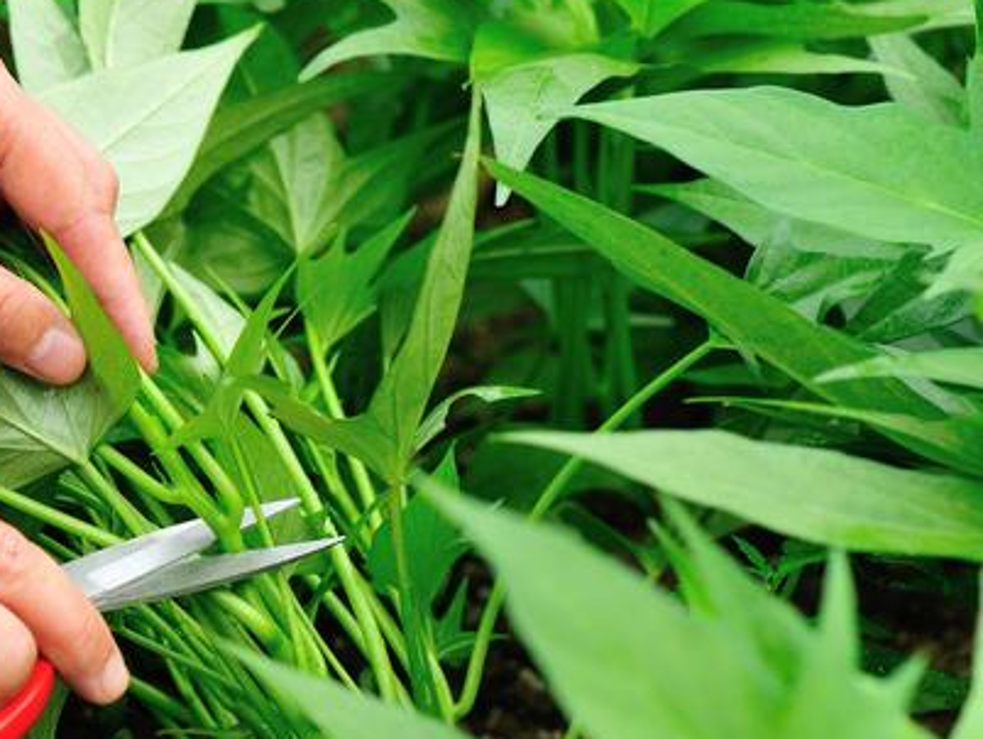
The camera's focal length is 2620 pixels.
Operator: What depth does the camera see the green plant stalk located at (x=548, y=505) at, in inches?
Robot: 30 in.
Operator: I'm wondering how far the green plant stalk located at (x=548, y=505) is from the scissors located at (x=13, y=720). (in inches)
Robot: 7 in.
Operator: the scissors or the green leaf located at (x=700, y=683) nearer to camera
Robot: The green leaf.
